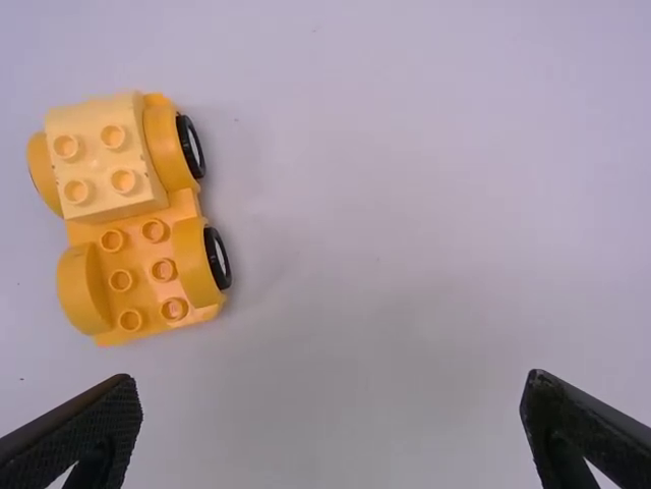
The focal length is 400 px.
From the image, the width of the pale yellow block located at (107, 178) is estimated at 3.2 centimetres.
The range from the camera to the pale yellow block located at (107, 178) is 13.9 centimetres.
